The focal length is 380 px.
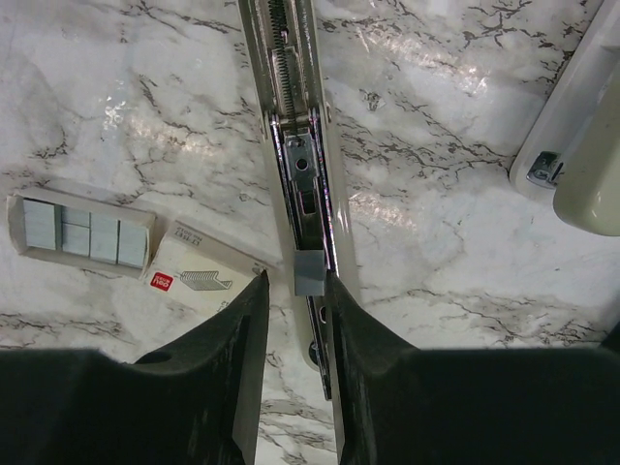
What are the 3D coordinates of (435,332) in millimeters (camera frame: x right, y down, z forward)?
(70, 56, 216)

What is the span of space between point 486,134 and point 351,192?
6.4 centimetres

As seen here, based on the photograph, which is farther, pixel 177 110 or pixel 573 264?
pixel 573 264

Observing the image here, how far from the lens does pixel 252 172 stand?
0.169 metres

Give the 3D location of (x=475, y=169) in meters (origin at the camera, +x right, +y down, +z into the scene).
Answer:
(0.073, -0.030, 0.171)

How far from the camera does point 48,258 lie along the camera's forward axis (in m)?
0.173

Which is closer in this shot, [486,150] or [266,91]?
[266,91]

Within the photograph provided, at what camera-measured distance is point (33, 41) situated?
0.466 feet

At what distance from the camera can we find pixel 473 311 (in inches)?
8.26

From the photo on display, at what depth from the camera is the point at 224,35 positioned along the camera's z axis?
143 mm

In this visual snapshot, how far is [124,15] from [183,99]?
0.113 feet

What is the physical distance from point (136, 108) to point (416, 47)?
115mm

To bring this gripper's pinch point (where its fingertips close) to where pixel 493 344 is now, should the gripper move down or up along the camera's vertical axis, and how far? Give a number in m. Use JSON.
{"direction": "down", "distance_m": 0.045}

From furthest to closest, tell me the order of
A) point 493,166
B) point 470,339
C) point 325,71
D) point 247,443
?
point 470,339 → point 493,166 → point 325,71 → point 247,443

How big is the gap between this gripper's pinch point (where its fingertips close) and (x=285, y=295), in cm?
5.5

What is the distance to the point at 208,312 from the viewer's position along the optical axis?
18.4 centimetres

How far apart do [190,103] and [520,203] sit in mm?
156

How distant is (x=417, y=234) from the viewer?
7.33 inches

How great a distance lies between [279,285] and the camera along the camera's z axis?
0.648 feet

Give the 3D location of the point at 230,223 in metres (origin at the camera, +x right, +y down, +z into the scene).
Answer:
(-0.039, -0.005, 0.180)

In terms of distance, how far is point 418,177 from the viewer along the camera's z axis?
17.2cm

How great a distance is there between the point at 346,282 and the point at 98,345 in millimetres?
145

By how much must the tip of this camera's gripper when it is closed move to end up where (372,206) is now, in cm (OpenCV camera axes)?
(3.4, -3.3, 2.9)

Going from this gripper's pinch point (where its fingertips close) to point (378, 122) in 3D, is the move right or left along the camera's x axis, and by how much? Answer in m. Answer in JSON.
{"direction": "right", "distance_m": 0.034}

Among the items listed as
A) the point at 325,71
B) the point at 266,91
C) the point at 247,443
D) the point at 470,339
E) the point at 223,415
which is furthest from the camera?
the point at 470,339

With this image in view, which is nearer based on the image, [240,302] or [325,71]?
[240,302]

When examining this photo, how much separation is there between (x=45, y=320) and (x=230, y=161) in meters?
0.139
